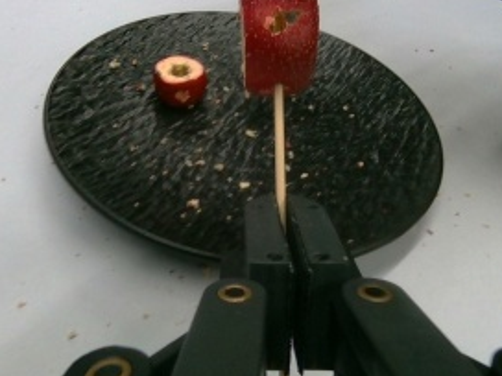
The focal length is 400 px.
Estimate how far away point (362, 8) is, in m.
0.38
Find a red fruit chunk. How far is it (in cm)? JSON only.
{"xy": [279, 8], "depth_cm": 8.6}
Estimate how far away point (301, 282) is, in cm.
7.8
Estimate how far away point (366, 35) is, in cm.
33.9
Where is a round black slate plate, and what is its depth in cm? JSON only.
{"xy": [159, 163], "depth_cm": 19.3}
